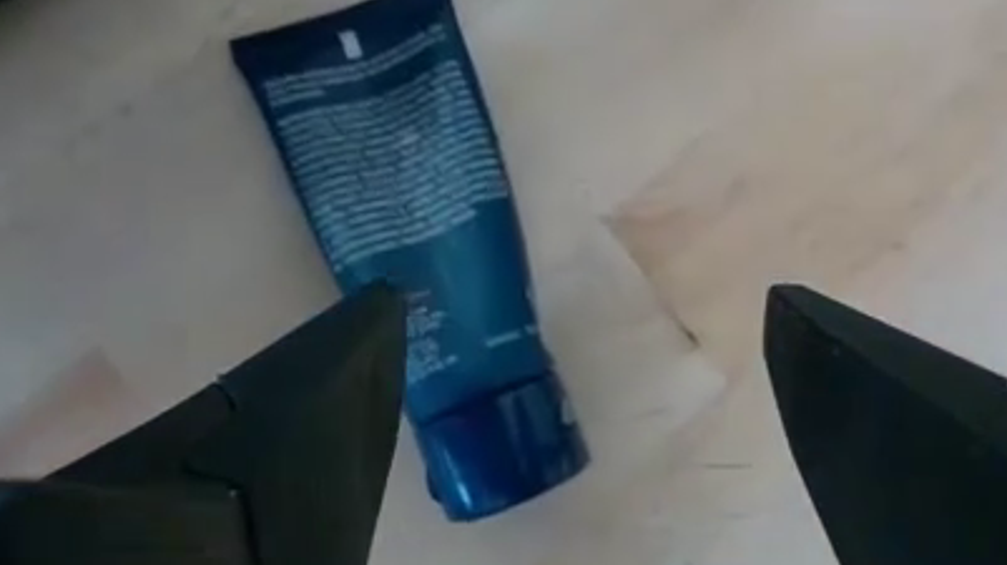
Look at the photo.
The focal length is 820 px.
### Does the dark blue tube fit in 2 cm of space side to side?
No

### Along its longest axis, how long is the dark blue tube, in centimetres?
9.9 cm

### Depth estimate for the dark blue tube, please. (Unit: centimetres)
16.1 cm

